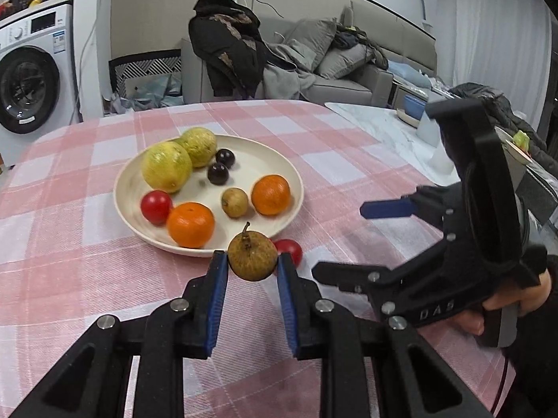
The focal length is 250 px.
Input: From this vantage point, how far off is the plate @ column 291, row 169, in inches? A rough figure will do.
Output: approximately 11 in
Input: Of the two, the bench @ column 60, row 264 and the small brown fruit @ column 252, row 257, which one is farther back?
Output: the bench
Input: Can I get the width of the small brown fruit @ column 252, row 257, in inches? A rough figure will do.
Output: approximately 1 in
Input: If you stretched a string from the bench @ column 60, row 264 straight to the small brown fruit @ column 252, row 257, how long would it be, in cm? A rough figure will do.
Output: approximately 18 cm
